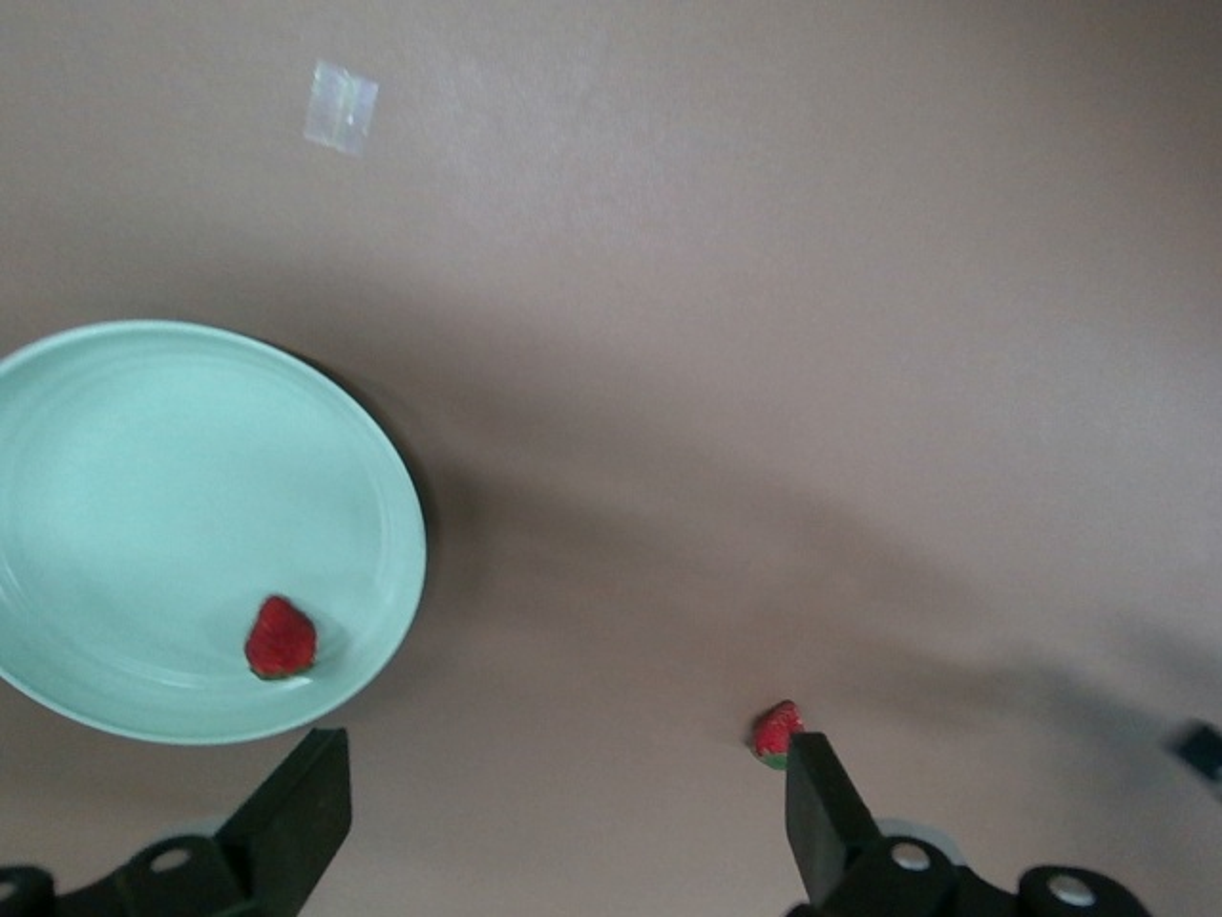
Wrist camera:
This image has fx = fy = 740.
Sliding the red strawberry at 281,640 over to the plate at 193,476 would move it in the image in this vertical direction: up.
Horizontal centring requires the plate at 193,476 to move toward the right.
